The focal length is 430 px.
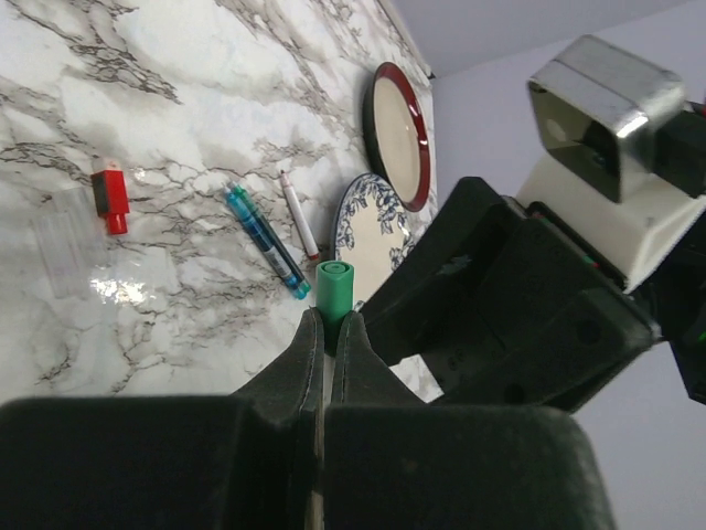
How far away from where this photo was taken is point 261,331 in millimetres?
338

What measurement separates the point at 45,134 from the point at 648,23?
0.854 m

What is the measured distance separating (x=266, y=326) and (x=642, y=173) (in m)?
0.276

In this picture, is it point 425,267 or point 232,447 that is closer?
point 232,447

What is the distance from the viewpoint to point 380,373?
0.092m

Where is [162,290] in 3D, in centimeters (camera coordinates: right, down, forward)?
(-11.8, 1.3, 26.3)

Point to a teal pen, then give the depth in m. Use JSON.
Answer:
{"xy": [265, 242], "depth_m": 0.339}

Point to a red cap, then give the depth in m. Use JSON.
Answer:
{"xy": [109, 199], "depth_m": 0.225}

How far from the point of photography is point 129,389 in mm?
239

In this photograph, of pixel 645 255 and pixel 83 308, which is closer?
pixel 645 255

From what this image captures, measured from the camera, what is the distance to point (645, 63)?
121 mm

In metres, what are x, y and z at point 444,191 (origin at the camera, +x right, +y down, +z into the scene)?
(0.168, -0.150, 0.823)

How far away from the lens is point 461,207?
174mm

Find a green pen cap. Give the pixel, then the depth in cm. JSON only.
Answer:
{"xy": [333, 289], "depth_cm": 13.3}

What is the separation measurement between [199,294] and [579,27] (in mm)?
773

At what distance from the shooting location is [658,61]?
2.214 feet

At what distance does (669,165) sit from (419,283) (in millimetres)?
92

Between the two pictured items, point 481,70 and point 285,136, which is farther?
point 481,70

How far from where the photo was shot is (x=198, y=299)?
286 millimetres

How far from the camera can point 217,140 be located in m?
0.315
